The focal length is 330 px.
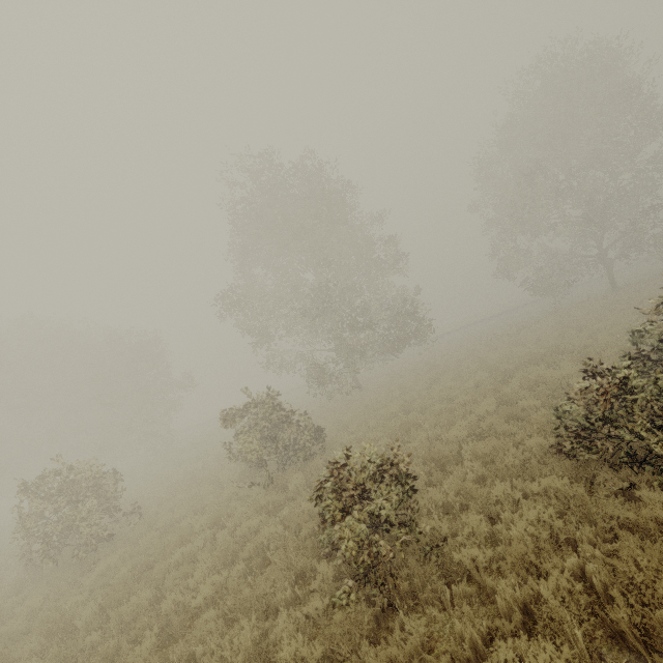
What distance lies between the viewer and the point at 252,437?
37.0 ft

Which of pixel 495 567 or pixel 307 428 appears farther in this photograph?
pixel 307 428

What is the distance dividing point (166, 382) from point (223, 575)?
31.2m

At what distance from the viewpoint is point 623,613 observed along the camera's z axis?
3.64 metres

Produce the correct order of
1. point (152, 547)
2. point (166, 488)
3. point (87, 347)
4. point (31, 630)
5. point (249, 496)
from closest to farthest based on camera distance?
point (31, 630), point (152, 547), point (249, 496), point (166, 488), point (87, 347)

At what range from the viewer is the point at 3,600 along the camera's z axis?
10039mm

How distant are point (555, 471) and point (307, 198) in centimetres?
2033

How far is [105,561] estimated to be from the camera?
934 cm

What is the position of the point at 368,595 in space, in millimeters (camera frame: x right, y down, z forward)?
(568, 4070, 5117)

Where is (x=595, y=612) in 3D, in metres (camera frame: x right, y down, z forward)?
(3.16, 3.37, 3.98)

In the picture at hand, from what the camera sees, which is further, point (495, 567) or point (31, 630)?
point (31, 630)

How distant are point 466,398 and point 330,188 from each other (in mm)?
15776

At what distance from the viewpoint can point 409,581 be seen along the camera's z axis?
16.6ft

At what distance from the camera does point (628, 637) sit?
3.45 metres

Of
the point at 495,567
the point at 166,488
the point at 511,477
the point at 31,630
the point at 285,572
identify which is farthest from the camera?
the point at 166,488

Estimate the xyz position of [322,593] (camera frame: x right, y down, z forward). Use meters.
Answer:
(-0.15, 4.43, 5.61)

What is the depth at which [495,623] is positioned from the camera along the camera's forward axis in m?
3.96

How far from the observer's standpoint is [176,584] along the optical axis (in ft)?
25.1

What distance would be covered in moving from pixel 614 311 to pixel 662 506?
1897 cm

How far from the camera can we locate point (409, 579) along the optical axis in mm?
5066

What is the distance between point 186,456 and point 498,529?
23111 mm

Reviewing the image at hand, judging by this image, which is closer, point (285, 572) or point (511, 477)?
point (285, 572)
